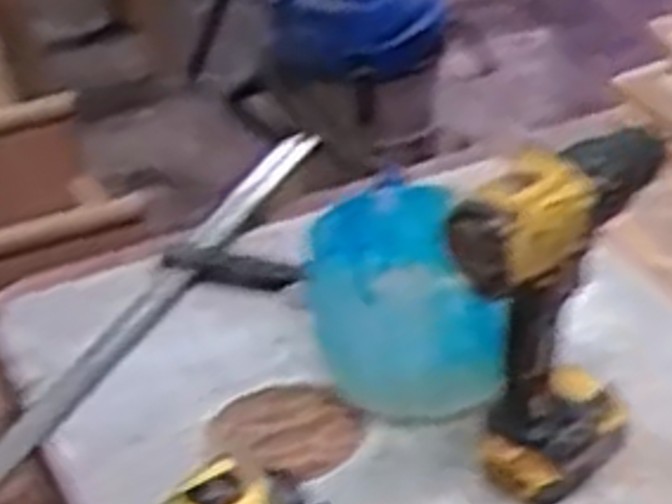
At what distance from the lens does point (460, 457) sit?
96.7 cm

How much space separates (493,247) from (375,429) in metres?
0.269

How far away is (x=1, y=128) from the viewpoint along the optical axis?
100.62 inches

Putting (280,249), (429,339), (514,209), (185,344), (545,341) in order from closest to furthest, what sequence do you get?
1. (514,209)
2. (545,341)
3. (429,339)
4. (185,344)
5. (280,249)

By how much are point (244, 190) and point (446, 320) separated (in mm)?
367

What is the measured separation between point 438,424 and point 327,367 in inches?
4.25

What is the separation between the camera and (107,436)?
106.5cm

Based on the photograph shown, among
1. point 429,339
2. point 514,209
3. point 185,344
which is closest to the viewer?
point 514,209

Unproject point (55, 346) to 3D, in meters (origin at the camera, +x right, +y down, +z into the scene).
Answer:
(-0.227, 0.079, 1.201)

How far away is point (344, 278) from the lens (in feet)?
3.546

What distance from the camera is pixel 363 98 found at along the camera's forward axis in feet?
8.693

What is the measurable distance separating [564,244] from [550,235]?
1.7 centimetres

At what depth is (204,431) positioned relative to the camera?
106.4 cm

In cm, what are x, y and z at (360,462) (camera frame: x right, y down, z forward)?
(1.7, 14.7, 98.4)

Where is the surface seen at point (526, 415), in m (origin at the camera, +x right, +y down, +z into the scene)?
(0.123, 0.106, 0.902)

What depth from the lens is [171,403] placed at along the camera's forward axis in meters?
1.086

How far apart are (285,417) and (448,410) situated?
12.5cm

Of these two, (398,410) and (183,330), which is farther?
(183,330)

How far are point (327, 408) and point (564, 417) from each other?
8.48 inches

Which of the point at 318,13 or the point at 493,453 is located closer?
the point at 493,453

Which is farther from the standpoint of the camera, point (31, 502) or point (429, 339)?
point (31, 502)

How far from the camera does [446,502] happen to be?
0.920m

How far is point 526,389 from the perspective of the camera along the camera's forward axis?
35.24 inches
